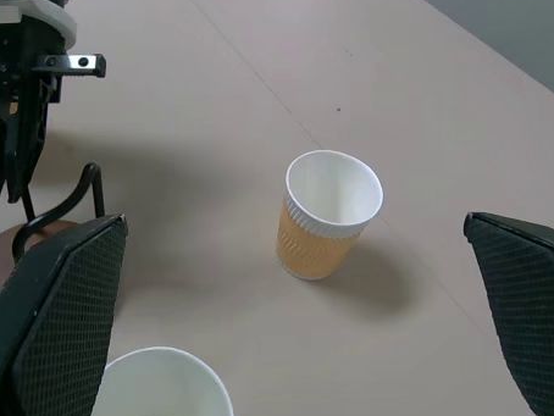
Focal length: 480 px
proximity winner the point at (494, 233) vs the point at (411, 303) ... point at (494, 233)
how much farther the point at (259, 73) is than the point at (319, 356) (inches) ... 8.1
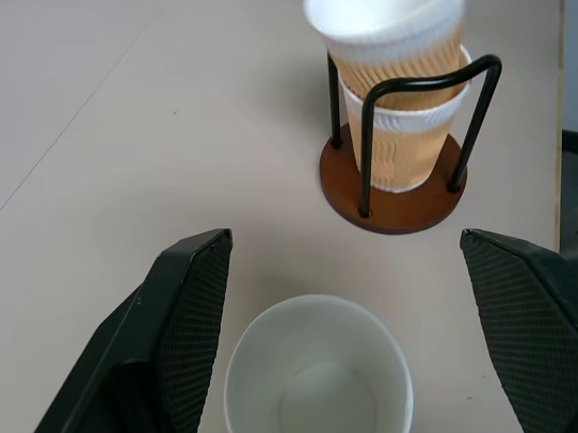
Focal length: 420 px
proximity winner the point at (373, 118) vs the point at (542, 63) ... point at (373, 118)
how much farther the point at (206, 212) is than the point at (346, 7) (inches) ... 4.4
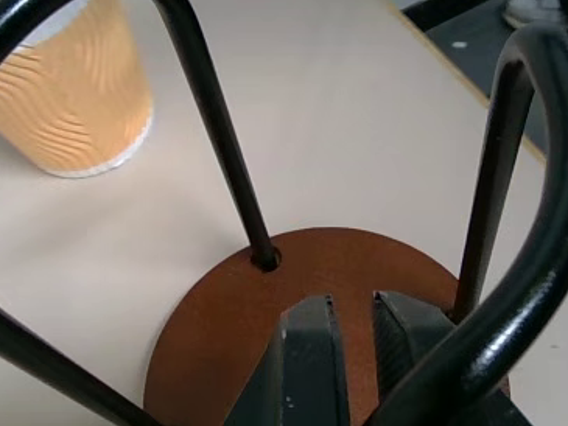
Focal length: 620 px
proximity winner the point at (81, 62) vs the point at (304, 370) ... point at (304, 370)
